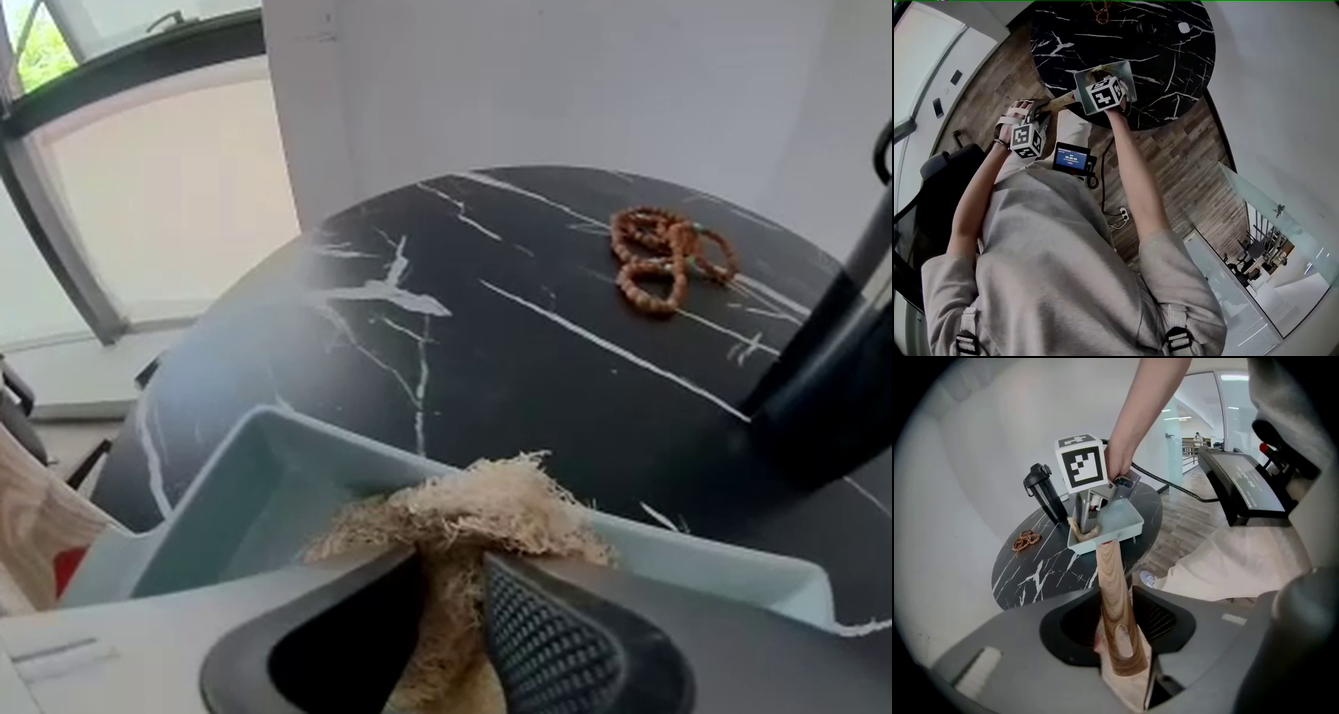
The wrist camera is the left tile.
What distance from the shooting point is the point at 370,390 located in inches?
6.53

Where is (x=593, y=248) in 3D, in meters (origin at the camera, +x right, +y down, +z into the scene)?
(0.117, -0.086, 0.265)

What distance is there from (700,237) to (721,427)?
182mm

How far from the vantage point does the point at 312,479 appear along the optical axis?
0.131 metres

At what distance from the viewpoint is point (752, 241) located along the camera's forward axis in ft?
1.039

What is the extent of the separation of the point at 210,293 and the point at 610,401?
119.9 centimetres

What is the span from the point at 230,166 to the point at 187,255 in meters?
0.321

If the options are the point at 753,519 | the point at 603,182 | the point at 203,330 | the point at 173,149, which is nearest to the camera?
the point at 753,519

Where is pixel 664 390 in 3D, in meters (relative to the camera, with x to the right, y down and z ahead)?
(0.116, 0.017, 0.171)

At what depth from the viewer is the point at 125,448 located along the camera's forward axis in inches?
5.36

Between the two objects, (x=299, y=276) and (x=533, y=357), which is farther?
(x=299, y=276)

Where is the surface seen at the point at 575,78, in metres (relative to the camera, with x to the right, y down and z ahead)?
(0.217, -0.470, 0.499)

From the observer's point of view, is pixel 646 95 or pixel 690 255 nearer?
pixel 690 255

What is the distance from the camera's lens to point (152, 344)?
0.973m

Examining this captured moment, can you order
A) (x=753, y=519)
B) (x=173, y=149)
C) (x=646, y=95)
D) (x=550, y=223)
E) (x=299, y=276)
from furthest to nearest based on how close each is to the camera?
(x=173, y=149)
(x=646, y=95)
(x=550, y=223)
(x=299, y=276)
(x=753, y=519)

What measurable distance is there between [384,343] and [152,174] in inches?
41.98

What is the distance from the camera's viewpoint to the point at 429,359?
0.180m

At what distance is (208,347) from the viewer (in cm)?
18.3

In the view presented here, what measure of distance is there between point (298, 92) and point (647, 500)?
678mm

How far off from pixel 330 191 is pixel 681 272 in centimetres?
57.7

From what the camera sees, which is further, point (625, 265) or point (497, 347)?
point (625, 265)

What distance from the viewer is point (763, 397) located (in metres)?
0.148

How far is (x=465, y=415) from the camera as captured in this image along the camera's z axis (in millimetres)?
158
